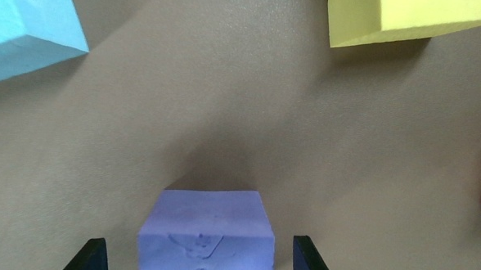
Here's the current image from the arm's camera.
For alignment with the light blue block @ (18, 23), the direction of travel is left.
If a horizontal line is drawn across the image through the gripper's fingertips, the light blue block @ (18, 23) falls above it.
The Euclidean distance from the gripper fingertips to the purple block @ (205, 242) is 2.8cm.
